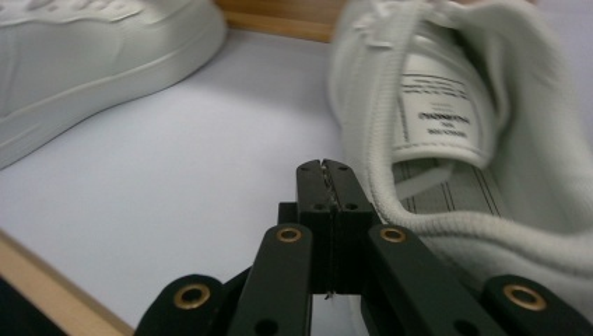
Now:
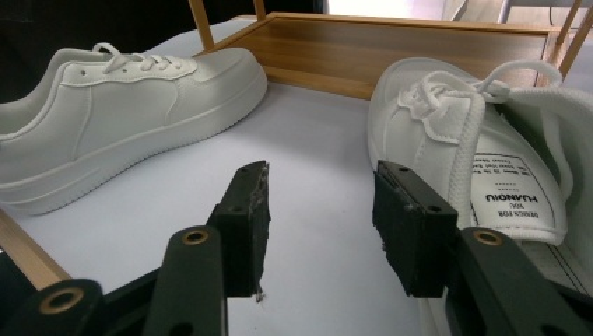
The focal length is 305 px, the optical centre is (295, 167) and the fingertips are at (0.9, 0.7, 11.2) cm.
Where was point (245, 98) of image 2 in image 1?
[202, 44]
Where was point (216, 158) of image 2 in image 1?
[173, 110]
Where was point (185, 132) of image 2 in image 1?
[137, 82]
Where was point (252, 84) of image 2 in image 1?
[208, 28]
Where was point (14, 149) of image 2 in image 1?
out of view
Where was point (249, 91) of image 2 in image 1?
[206, 36]
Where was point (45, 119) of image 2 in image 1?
out of view
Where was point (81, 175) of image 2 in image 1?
[19, 133]
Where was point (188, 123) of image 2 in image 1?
[139, 72]
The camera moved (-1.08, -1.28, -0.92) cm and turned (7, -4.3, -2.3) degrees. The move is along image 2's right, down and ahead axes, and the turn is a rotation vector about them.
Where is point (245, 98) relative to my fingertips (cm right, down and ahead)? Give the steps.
In image 1: (202, 44)
Lens distortion: small
Corrected for the turn = (202, 44) rotated by (-7, 4.3, 2.3) degrees = (234, 84)
Shift in y = 84 - 98 = -14 px
Pixels from centre = 84 - 167 = -83 px
Depth = (focal length * move down - pixels from centre * move ahead) / shift = (305 * (-1.28) - (-83) * (-0.92)) / (-14) = (-390.4 - 76.36) / (-14) = -466.76 / (-14) = 33.3 cm
Right of the camera = (x - centre x) * depth / focal length = (245 - 295) * 33.3 / 305 = -5.5 cm
Down from the camera = (y - centre y) * depth / focal length = (98 - 167) * 33.3 / 305 = -7.5 cm
Offset = (right, down, depth) - fingertips = (-5.5, -7.5, 33.3) - (0.9, 0.7, 11.2) = (-6.4, -8.2, 22.1) cm
Between the fingers? no
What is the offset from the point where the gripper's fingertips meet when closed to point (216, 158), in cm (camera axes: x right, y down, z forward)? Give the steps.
In image 1: (173, 110)
Lens distortion: small
Corrected for the turn = (173, 110) rotated by (-7, 4.3, 2.3) degrees = (202, 145)
Shift in x = 202 - 216 = -14 px
Pixels from centre = 202 - 295 = -93 px
Depth = (focal length * move right - pixels from centre * move ahead) / shift = (305 * (-1.08) - (-93) * (-0.92)) / (-14) = (-329.4 - 85.56) / (-14) = -414.96 / (-14) = 29.6 cm
Right of the camera ≈ -7.8 cm
Down from the camera ≈ -0.8 cm
Offset = (right, down, depth) - fingertips = (-7.8, -0.8, 29.6) - (0.9, 0.7, 11.2) = (-8.7, -1.5, 18.4) cm
Between the fingers? no
